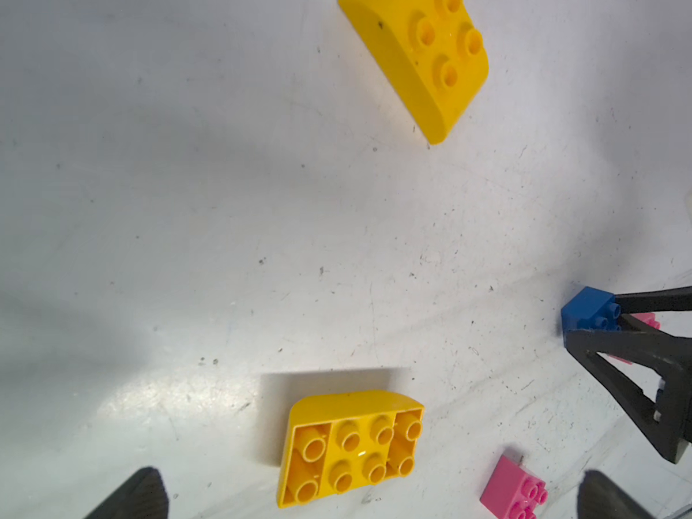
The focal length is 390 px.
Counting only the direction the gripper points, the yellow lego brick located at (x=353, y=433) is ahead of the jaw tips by 0.048 m.
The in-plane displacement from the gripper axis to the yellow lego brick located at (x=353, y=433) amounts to 0.008 m left and 0.036 m down.
